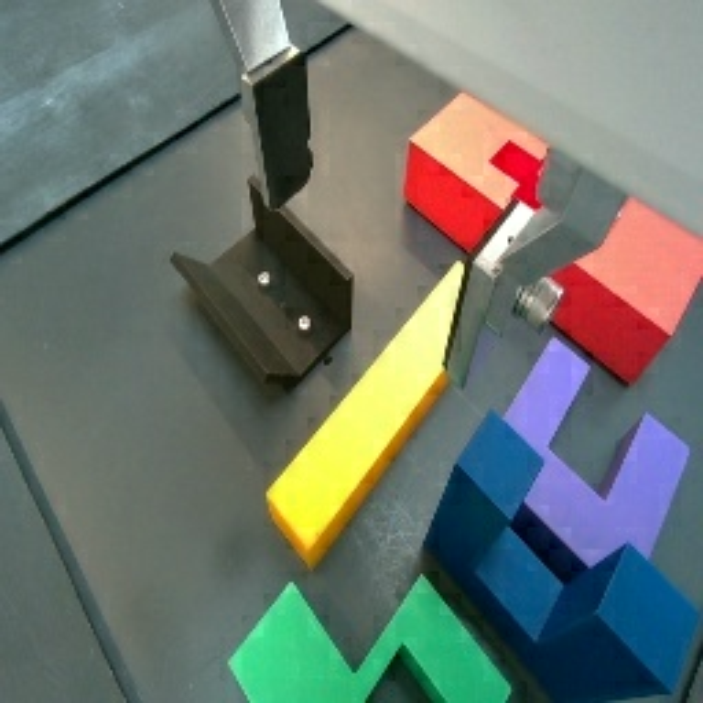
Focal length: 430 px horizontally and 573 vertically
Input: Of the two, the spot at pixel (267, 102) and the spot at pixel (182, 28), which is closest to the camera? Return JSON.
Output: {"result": "spot at pixel (267, 102)"}
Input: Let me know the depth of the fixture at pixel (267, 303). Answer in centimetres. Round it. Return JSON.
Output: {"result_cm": 35}
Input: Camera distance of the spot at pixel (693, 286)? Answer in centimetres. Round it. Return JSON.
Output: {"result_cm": 30}
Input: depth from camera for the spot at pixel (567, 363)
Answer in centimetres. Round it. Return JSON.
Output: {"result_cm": 30}
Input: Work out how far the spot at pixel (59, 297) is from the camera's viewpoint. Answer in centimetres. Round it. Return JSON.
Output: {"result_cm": 36}
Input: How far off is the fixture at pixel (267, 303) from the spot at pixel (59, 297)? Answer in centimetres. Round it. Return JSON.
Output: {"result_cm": 18}
